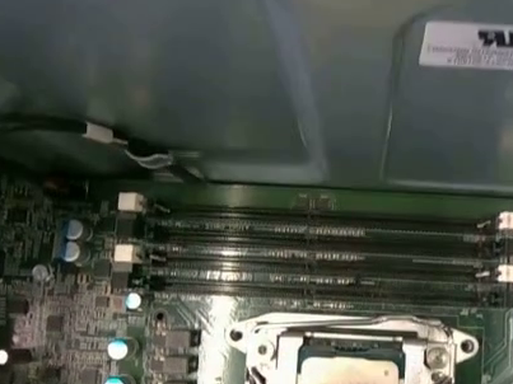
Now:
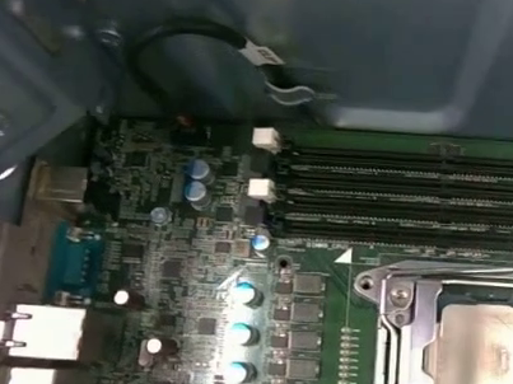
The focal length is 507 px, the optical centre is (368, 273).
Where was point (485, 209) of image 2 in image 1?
[350, 261]
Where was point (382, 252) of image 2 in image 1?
[252, 304]
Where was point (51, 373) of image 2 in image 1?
out of view
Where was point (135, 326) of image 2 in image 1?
[23, 378]
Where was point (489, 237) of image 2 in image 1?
[354, 288]
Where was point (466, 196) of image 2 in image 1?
[332, 249]
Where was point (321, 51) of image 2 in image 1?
[163, 131]
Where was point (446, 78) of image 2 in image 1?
[293, 148]
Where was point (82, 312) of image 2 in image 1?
out of view
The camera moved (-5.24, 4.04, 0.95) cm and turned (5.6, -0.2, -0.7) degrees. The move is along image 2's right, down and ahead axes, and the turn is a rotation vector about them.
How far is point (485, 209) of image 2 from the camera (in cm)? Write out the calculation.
Match in image 1: (350, 261)
Lens distortion: small
Corrected for the turn = (350, 261) rotated by (-5.6, 0.2, 0.7) degrees = (352, 310)
Shift in x = 352 - 485 = -133 px
Pixels from centre = 352 - 368 = -16 px
Depth = (focal length * move right - pixels from centre * move ahead) / shift = (507 * (-5.24) - (-16) * 0.95) / (-133) = (-2656.68 - (-15.2)) / (-133) = -2641.48 / (-133) = 19.9 cm
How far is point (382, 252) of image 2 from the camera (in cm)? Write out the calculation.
Match in image 1: (252, 304)
Lens distortion: small
Corrected for the turn = (252, 304) rotated by (-5.6, 0.2, 0.7) degrees = (252, 353)
Shift in x = 252 - 382 = -130 px
Pixels from centre = 252 - 368 = -116 px
Depth = (focal length * move right - pixels from centre * move ahead) / shift = (507 * (-5.24) - (-116) * 0.95) / (-130) = (-2656.68 - (-110.2)) / (-130) = -2546.48 / (-130) = 19.6 cm
